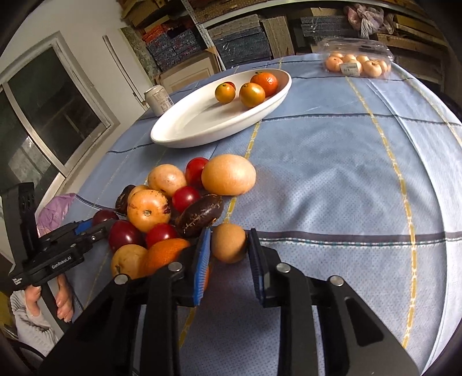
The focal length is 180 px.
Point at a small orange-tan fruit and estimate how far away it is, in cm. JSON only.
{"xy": [228, 237], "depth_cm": 11.0}
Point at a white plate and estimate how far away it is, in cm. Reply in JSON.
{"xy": [196, 120], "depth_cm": 30.6}
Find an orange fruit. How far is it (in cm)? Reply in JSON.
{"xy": [252, 94], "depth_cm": 22.6}
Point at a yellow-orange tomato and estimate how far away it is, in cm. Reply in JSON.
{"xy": [225, 93], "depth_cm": 28.2}
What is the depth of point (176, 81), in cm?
127.5
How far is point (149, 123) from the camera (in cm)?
47.1
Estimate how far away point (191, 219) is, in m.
0.126
